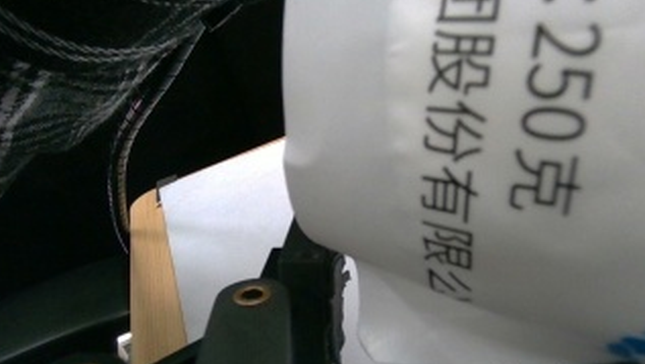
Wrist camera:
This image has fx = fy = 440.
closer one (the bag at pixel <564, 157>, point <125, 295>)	The bag at pixel <564, 157>.
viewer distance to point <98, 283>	37.3cm.
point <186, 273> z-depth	29.9cm.
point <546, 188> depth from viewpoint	4.7cm.
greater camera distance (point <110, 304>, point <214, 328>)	Point <110, 304>.
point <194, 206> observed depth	36.9cm.
